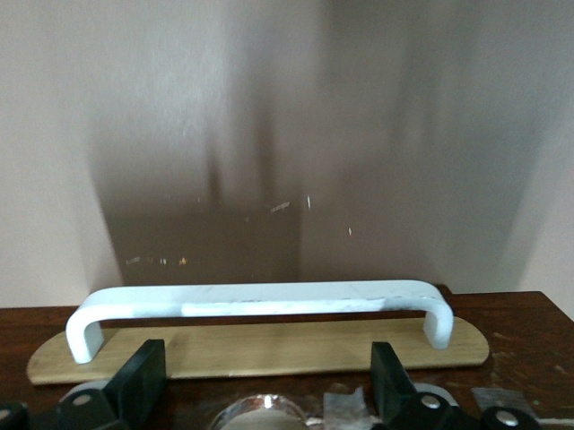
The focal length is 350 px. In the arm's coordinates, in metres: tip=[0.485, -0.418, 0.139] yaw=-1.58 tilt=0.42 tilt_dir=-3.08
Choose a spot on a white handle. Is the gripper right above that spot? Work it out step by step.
White handle: pixel (259, 299)
Where the gripper would land: (271, 207)
Gap right in the image ≈ -0.004 m
Gap up in the image ≈ 0.016 m (measured parallel to the ground, though from here the point appears below the landing spot)
Image right, in the arm's axes = (cos(yaw), sin(yaw)) = (cos(-1.58), sin(-1.58)) = (-0.009, -1.000)
Image up, in the arm's axes = (-sin(yaw), cos(yaw)) = (1.000, -0.009)
Move = gap right * image right + gap up * image up = -0.004 * (-0.009, -1.000) + 0.016 * (1.000, -0.009) = (0.016, 0.004) m
New position = tip + move = (0.485, -0.418) + (0.016, 0.004) = (0.501, -0.414) m
Distance to move = sqrt(0.016^2 + 0.004^2) = 0.016 m
Lined up (within 0.02 m)? 0.016 < 0.02, so yes
